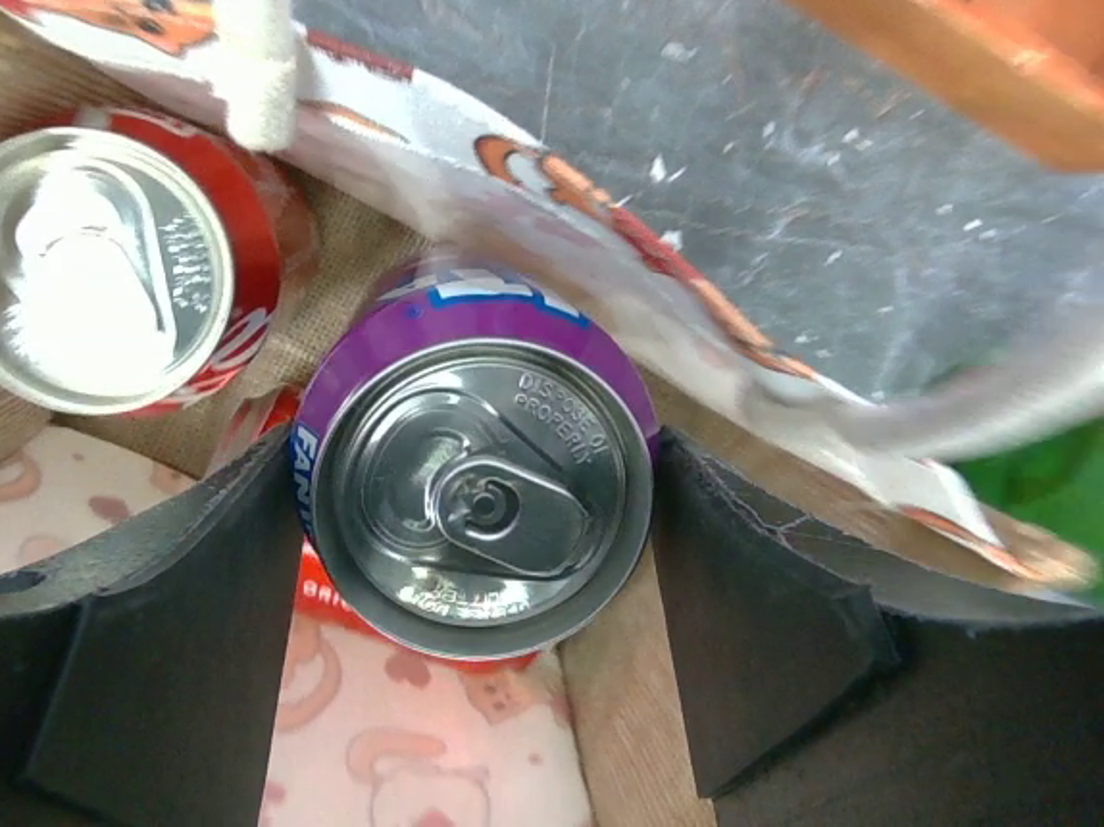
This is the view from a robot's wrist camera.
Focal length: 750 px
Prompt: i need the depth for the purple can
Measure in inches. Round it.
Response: 5 in

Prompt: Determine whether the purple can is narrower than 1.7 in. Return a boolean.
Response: false

